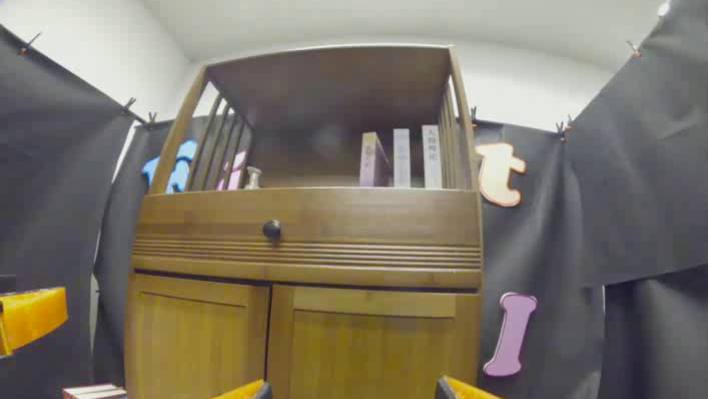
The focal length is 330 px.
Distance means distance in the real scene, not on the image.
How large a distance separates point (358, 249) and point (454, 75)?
0.478 meters

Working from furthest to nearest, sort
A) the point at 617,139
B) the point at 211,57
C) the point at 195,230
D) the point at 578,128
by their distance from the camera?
the point at 211,57, the point at 578,128, the point at 617,139, the point at 195,230

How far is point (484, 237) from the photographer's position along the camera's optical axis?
3.408ft

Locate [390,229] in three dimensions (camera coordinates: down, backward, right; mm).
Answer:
(45, -432, 49)

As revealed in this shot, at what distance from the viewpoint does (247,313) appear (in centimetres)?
40.0

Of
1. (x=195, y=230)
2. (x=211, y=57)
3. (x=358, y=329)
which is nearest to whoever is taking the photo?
(x=358, y=329)

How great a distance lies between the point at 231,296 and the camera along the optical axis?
41.2 cm

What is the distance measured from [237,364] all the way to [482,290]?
1.166ft

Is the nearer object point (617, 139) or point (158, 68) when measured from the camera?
point (617, 139)

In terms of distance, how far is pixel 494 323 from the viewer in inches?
34.20

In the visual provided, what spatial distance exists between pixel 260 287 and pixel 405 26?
2533mm

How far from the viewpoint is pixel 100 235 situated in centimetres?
102.8

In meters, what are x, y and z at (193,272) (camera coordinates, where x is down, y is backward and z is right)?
(0.114, -0.427, -0.240)

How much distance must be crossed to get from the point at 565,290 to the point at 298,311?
37.73 inches

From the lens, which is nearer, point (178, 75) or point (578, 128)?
point (578, 128)

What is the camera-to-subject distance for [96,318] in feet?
2.911

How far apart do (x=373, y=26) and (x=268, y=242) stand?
2438mm

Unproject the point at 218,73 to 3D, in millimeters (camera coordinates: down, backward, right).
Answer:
(-415, -786, -367)

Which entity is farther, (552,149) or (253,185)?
(552,149)

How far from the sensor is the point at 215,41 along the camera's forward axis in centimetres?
220.4

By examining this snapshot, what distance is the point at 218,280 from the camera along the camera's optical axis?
1.405 ft

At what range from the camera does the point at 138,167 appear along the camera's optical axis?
119.5cm

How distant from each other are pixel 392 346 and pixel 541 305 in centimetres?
78.7
